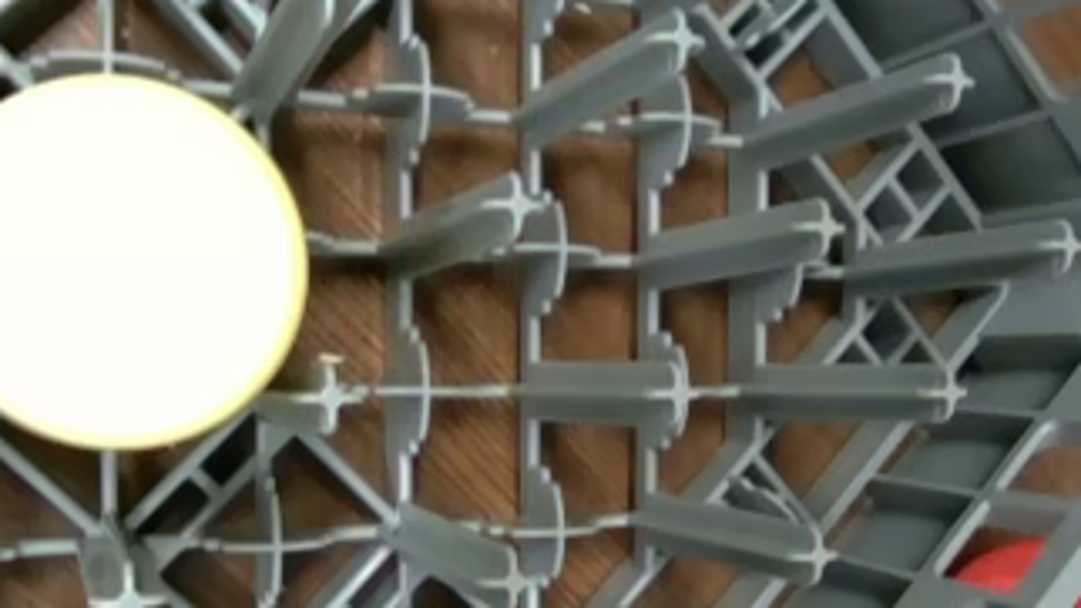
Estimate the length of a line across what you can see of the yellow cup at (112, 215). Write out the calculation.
Real size ≈ 5.7 cm
Edges: (112, 72), (112, 451)
Apparent size = 451 - 72 = 379 px
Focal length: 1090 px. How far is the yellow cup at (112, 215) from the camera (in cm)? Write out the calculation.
Depth = focal length × real size / apparent size = 1090 × 5.7 / 379 = 16.4 cm
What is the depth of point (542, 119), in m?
0.285
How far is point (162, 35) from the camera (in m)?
0.269
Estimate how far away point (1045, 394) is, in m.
0.324
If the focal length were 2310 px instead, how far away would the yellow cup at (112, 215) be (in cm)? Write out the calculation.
Depth = focal length × real size / apparent size = 2310 × 5.7 / 379 = 34.7 cm
